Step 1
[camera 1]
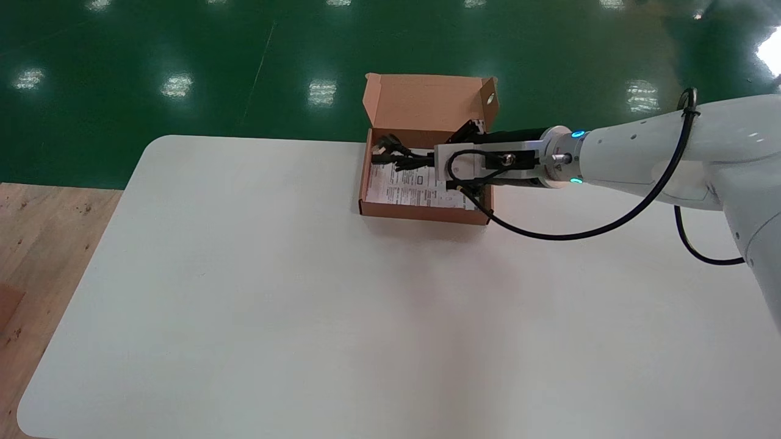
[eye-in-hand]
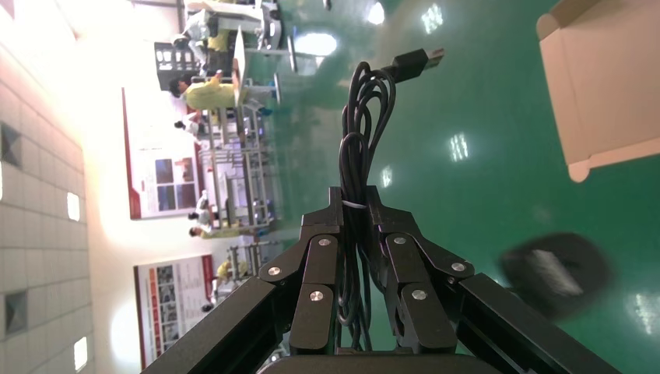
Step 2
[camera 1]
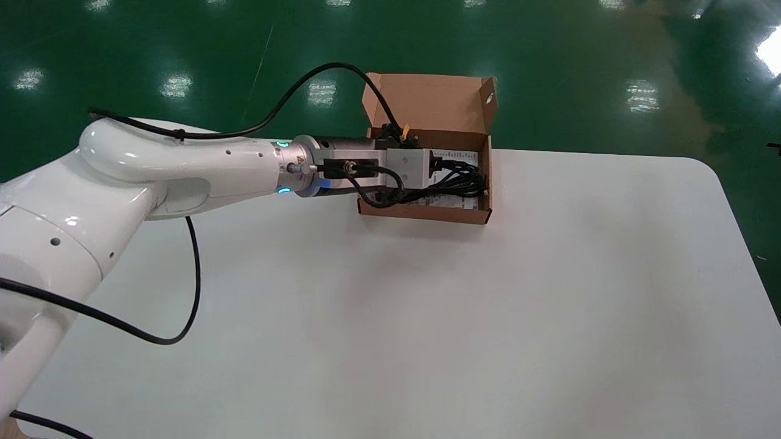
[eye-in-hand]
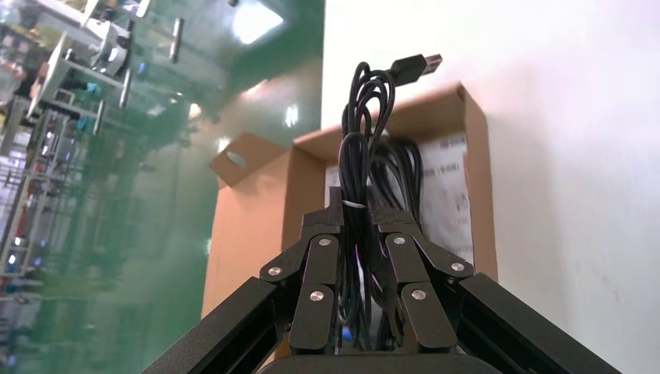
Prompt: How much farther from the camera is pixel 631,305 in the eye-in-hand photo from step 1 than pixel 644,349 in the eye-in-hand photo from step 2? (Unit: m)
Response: 0.34 m

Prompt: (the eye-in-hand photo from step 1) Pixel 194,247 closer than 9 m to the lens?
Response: yes

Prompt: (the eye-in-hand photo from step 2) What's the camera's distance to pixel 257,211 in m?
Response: roughly 0.39 m

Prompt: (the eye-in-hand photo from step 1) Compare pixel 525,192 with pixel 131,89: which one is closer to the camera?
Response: pixel 525,192

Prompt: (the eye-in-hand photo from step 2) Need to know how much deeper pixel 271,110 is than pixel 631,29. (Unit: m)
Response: roughly 1.63 m

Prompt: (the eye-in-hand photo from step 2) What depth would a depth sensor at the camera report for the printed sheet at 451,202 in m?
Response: roughly 0.29 m

